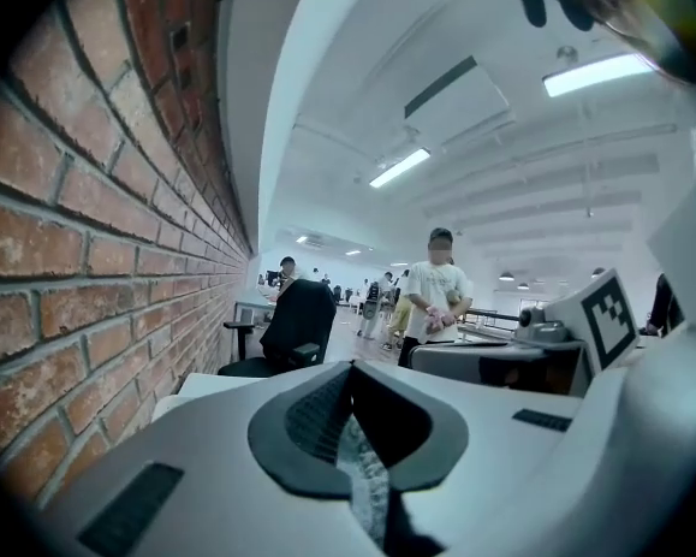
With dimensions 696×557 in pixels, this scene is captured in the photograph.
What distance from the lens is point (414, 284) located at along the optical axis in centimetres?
131.4

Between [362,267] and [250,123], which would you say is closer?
[250,123]

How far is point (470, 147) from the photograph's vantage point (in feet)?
6.449

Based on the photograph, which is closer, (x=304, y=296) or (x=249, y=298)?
(x=304, y=296)

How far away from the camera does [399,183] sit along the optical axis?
3189 mm

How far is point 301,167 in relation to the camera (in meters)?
2.705

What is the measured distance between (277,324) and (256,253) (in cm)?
161.6

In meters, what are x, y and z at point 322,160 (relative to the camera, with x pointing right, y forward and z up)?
(-0.395, 2.495, 1.824)

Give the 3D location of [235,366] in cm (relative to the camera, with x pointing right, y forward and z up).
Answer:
(-73.7, 100.8, -57.4)

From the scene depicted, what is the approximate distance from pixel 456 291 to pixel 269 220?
9.539 feet

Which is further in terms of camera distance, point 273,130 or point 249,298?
point 249,298

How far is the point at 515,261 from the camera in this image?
421.7cm

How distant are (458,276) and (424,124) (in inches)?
59.23

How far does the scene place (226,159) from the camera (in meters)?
0.476

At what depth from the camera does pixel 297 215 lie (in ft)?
10.008

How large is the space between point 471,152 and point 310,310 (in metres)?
3.076

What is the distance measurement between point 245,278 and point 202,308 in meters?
2.234

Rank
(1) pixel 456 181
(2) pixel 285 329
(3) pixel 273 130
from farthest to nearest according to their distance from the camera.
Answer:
(1) pixel 456 181, (2) pixel 285 329, (3) pixel 273 130

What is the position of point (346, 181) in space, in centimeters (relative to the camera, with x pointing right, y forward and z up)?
(-2.5, 295.3, 171.6)

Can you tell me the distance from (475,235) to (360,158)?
3853 millimetres

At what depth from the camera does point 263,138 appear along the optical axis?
0.362m

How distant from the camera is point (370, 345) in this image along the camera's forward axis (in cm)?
318.7

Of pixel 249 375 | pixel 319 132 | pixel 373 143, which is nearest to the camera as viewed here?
pixel 249 375
